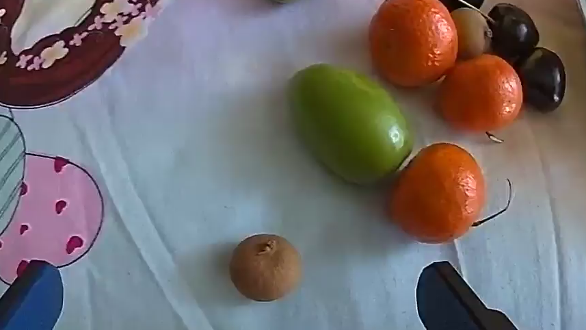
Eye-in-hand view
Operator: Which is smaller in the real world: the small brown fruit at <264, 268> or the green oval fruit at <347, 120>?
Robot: The small brown fruit.
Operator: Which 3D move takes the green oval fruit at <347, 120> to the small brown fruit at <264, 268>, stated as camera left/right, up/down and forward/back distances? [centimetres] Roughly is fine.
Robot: Left 3 centimeters, down 5 centimeters and back 1 centimeter.
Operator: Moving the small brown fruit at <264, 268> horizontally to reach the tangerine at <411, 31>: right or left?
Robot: Right.
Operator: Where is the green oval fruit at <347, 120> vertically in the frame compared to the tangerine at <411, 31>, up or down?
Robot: Down.
